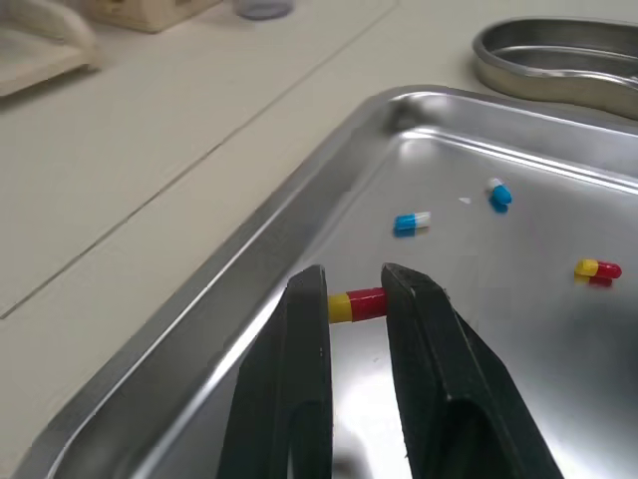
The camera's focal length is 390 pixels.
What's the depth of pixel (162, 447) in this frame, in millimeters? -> 129 mm or so.
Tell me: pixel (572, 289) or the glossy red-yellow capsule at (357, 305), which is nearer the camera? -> The glossy red-yellow capsule at (357, 305) sits closer.
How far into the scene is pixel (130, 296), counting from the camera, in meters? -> That's 0.173 m.
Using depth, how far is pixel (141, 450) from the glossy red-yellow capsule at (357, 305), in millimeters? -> It comes to 91 mm.
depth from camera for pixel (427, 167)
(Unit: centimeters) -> Pixel (427, 167) sits about 23.7 cm away.
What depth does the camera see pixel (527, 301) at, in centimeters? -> Close to 17.0 cm.
